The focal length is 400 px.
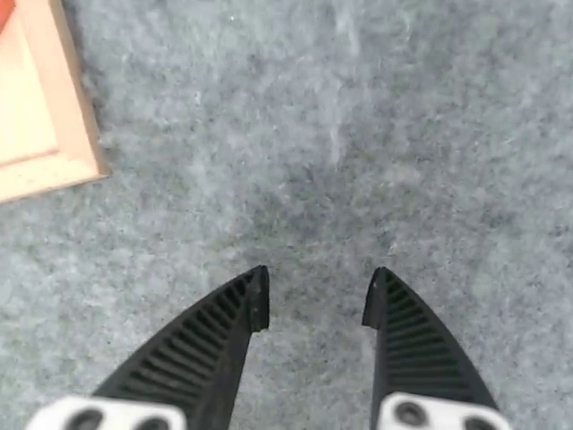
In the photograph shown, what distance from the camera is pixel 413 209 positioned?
0.447 ft

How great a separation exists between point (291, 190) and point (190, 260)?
0.041 meters

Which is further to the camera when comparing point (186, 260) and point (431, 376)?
point (186, 260)

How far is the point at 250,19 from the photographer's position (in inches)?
5.14

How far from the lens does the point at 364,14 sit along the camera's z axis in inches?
5.17

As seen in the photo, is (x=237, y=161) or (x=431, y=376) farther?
(x=237, y=161)

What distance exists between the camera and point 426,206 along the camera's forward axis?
5.37 inches

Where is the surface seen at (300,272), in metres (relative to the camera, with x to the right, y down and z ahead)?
(0.001, 0.019, 0.136)

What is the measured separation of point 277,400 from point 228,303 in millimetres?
50

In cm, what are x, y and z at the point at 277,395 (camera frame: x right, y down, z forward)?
(-0.7, 6.1, 13.8)

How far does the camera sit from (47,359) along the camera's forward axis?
0.444 feet

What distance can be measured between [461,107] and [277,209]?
0.070m

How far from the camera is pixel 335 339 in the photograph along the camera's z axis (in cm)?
13.8

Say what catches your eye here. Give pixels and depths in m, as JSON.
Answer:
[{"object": "tray", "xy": [79, 117], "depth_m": 0.123}]

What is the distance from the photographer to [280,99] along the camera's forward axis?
132mm

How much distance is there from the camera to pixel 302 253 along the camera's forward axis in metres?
0.136

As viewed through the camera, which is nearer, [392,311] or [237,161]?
[392,311]

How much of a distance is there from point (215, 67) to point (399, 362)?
0.338 ft
